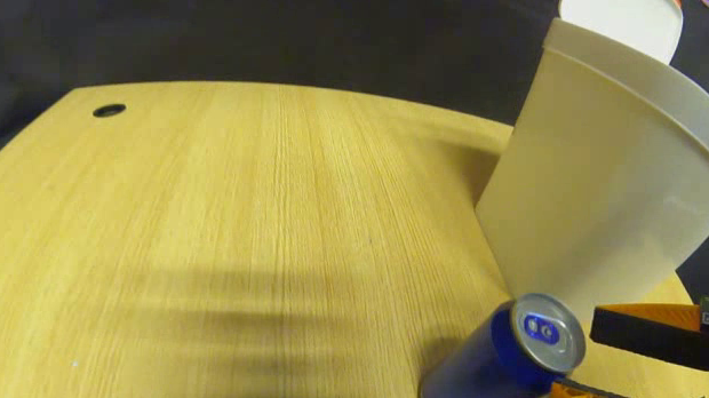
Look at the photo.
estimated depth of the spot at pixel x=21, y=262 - 197 mm
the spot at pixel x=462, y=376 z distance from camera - 168 mm
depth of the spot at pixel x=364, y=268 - 289 mm
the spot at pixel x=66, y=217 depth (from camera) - 248 mm
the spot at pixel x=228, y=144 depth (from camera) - 395 mm
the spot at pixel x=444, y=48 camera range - 556 mm
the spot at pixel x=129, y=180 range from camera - 309 mm
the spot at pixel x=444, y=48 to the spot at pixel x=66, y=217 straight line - 588 mm
